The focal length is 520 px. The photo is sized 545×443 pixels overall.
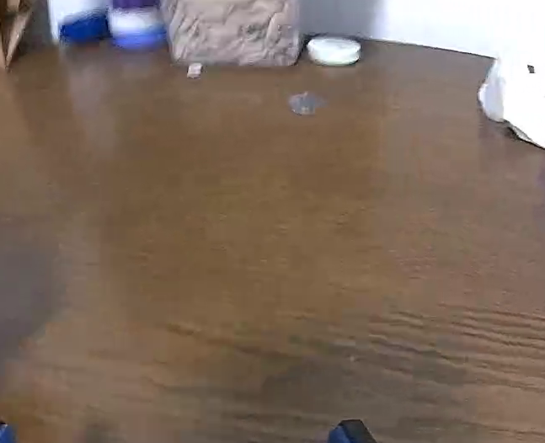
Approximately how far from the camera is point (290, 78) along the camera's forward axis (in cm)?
36.2

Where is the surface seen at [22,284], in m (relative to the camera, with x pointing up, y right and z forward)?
(-0.026, -0.109, 0.206)

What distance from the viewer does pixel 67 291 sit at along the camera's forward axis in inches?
7.99

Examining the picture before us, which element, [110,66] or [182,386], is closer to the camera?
[182,386]

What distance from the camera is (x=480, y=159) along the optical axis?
28.4 cm

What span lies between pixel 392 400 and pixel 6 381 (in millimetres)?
140

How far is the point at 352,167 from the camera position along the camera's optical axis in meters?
0.273

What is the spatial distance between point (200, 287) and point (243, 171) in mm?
85

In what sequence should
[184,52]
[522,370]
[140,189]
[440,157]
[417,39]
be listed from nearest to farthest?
[522,370], [140,189], [440,157], [184,52], [417,39]

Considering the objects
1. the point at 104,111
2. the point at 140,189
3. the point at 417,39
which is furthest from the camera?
the point at 417,39

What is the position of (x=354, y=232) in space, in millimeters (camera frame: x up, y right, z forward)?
(-4, 37, 232)

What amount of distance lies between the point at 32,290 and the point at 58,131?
0.146m

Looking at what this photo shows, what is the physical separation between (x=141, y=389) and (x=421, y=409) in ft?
0.318

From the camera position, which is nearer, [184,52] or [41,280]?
[41,280]

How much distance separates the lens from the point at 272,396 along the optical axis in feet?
0.546

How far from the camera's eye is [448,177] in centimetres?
26.9

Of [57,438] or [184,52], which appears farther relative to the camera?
[184,52]

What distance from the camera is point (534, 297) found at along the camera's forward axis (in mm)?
202

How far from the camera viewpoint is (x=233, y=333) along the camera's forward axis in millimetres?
188

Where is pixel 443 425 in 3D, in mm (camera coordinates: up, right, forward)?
(-66, 60, 158)

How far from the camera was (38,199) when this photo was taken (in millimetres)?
255

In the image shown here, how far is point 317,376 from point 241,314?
40 mm

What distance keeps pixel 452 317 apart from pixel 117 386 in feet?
0.427
